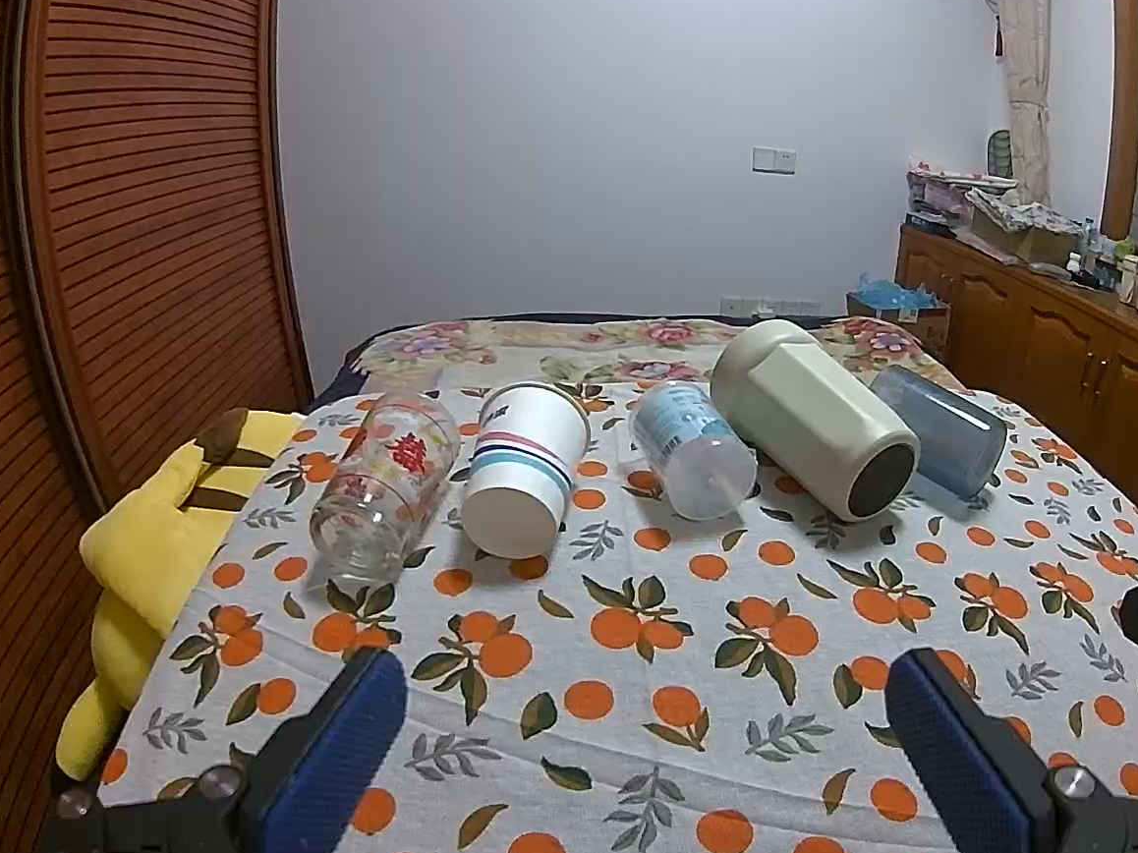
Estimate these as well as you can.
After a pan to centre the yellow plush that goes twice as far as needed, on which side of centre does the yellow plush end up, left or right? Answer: right
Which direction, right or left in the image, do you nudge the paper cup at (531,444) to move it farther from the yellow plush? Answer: right
